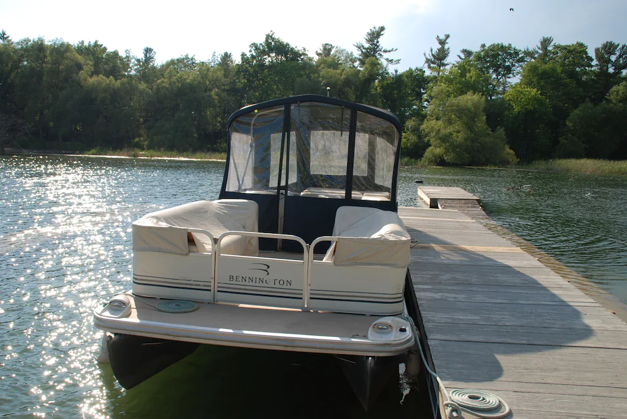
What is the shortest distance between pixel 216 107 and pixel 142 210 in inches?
2227

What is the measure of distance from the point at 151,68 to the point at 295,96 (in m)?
79.9

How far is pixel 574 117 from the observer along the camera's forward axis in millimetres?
59812

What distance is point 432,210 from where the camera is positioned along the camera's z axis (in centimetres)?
1404

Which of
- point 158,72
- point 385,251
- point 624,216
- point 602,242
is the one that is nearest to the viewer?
point 385,251

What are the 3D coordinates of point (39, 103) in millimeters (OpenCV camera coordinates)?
(-34748, -13433, 63688)

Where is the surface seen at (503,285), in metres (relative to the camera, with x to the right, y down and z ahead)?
(2.53, 1.01, 6.69)

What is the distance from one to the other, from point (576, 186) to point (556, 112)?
3934 centimetres

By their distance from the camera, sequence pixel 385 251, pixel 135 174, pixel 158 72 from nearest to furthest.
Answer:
pixel 385 251, pixel 135 174, pixel 158 72

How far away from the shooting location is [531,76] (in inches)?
2628

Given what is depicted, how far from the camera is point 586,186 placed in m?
30.0

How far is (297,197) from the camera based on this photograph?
7125 millimetres

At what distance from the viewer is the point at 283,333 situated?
416 centimetres

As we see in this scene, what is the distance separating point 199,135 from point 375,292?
67.7m

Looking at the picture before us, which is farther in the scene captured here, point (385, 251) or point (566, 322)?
point (566, 322)

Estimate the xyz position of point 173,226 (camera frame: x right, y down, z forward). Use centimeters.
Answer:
(-142, 17, 510)

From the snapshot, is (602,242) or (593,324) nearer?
(593,324)

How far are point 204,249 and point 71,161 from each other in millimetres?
42776

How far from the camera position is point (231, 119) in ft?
25.0

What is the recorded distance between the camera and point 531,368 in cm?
427

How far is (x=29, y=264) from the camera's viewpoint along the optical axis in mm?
9562

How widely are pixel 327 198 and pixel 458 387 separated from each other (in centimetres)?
359

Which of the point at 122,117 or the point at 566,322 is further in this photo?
the point at 122,117
